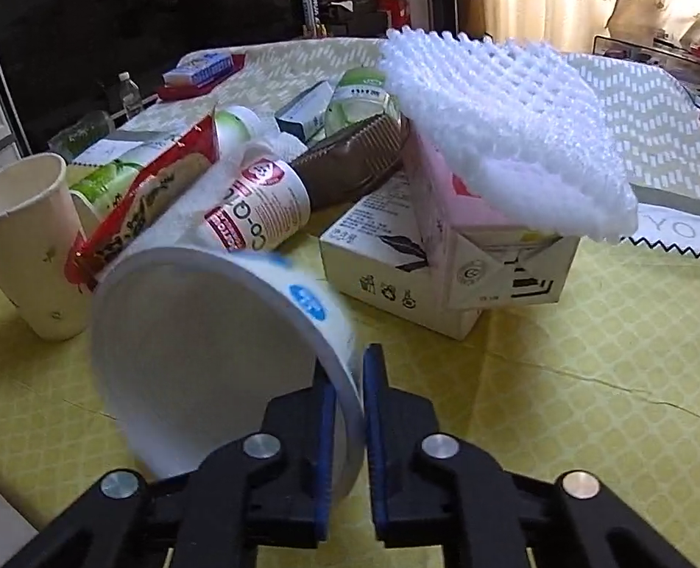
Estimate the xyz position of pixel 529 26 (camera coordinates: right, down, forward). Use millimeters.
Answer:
(1119, -1565, 2301)

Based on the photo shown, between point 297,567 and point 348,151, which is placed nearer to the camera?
point 297,567

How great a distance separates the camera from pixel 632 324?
0.580 ft

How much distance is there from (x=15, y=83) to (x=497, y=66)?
5.096ft

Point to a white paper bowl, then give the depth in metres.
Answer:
(203, 346), 0.141 metres

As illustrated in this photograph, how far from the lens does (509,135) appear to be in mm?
118

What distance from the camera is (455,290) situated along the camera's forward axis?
148mm

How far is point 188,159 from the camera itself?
0.674 ft

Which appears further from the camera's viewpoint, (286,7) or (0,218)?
(286,7)

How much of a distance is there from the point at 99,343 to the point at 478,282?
0.405 ft

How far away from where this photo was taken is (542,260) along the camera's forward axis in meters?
0.140

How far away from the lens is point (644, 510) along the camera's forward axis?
0.386 ft

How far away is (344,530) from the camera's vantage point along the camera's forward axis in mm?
133

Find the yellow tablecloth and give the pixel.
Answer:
(609,356)

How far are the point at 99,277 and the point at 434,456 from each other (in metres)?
0.166

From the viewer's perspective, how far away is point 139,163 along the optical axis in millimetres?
232

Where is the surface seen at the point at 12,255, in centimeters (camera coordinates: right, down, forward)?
(-15.4, -1.0, 16.5)

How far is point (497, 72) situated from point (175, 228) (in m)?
0.153

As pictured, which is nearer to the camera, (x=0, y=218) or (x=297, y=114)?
(x=0, y=218)
